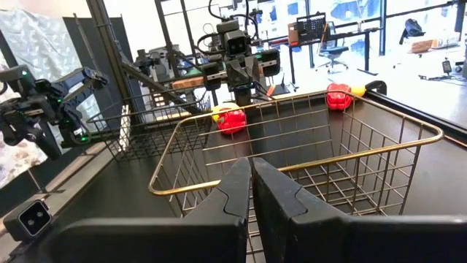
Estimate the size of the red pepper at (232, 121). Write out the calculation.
True size ~ 7.7 cm
Edges: (218, 125), (245, 119)
Size in the image = sqrt((245 - 218)**2 + (125 - 119)**2) = 28 px
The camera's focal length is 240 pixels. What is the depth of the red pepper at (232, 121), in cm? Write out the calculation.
Distance from the camera = focal length * true size / size in the image = 240 * 7.7 / 28 = 66.0 cm
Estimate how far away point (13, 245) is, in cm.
37.6
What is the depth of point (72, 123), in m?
0.66
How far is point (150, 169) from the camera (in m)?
0.53
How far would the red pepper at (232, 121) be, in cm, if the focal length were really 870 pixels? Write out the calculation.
Distance from the camera = focal length * true size / size in the image = 870 * 7.7 / 28 = 239.2 cm
